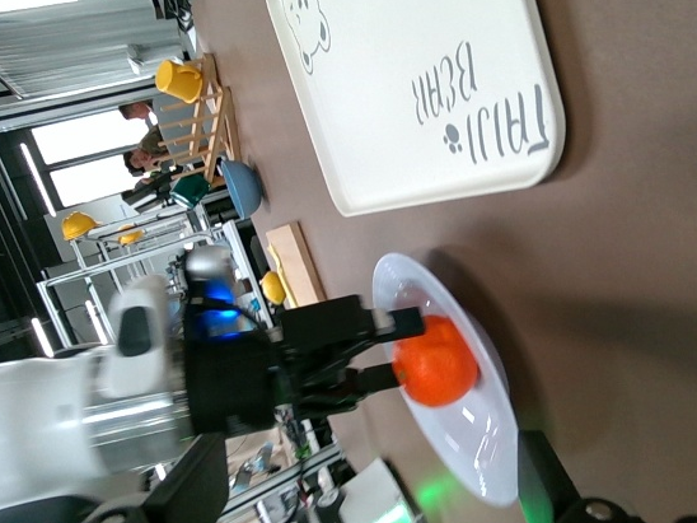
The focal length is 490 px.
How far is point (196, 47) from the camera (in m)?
1.186
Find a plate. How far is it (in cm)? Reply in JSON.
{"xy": [486, 442], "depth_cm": 40.7}
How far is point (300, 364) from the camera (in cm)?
34.9
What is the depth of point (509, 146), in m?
0.272
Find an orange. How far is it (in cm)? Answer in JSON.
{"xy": [435, 362], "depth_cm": 37.1}
